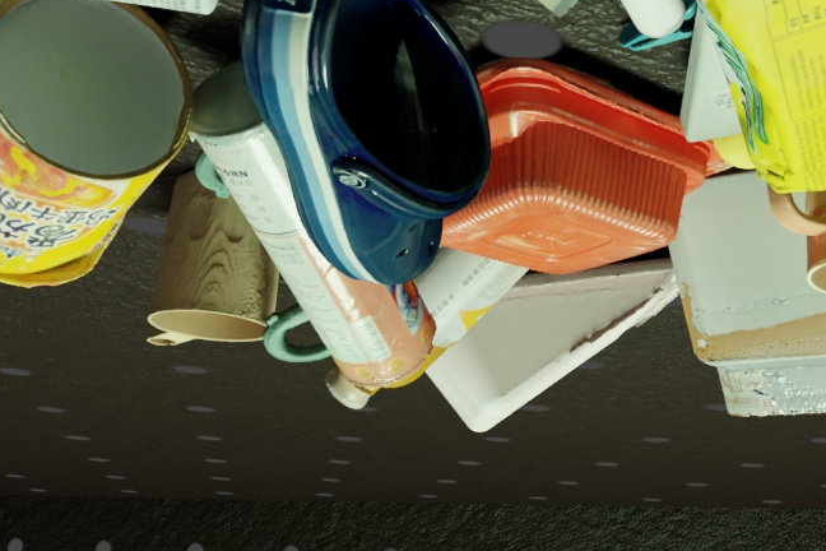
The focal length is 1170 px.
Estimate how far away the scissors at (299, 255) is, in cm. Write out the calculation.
Opposite edges: (196, 168), (419, 331)
Physical span parallel to the image plane ~ 18.1 cm
Span in the image = sqrt((419 - 196)**2 + (331 - 168)**2) = 276 px
Depth = focal length * physical span / span in the image = 1170 * 18.1 / 276 = 76.7 cm
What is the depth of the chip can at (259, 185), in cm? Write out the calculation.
Opposite edges: (216, 71), (407, 376)
Physical span parallel to the image plane ~ 21.1 cm
Span in the image = sqrt((407 - 216)**2 + (376 - 71)**2) = 360 px
Depth = focal length * physical span / span in the image = 1170 * 21.1 / 360 = 68.6 cm
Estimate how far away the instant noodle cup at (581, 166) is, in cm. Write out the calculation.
Opposite edges: (483, 102), (723, 166)
Physical span parallel to the image plane ~ 14.9 cm
Span in the image = sqrt((723 - 483)**2 + (166 - 102)**2) = 248 px
Depth = focal length * physical span / span in the image = 1170 * 14.9 / 248 = 70.3 cm
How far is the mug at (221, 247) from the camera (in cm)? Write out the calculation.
Opposite edges: (192, 171), (192, 339)
Physical span parallel to the image plane ~ 12.0 cm
Span in the image = 339 - 171 = 168 px
Depth = focal length * physical span / span in the image = 1170 * 12.0 / 168 = 83.6 cm
